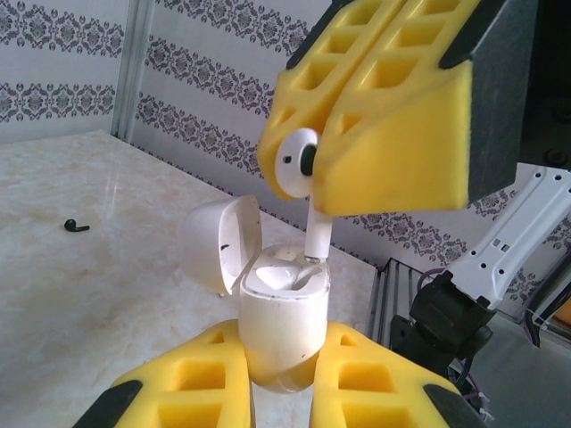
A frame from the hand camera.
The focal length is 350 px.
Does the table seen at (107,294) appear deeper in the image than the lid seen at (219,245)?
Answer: yes
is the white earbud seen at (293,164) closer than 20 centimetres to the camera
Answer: yes
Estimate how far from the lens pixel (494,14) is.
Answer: approximately 0.069 metres
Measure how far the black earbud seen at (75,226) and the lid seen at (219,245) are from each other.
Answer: approximately 0.504 metres
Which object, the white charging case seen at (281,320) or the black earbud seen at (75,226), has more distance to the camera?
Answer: the black earbud
